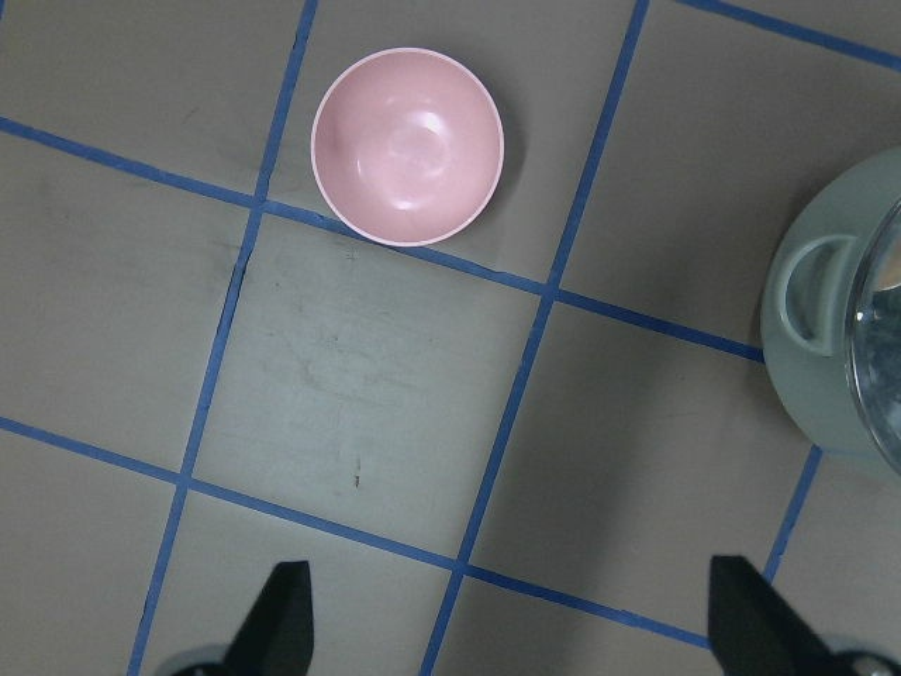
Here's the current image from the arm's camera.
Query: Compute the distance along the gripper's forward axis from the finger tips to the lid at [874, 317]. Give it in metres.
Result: 0.236 metres.
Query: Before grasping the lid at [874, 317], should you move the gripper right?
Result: Yes
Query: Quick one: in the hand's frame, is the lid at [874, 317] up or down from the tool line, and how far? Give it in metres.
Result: Up: 0.046 metres.
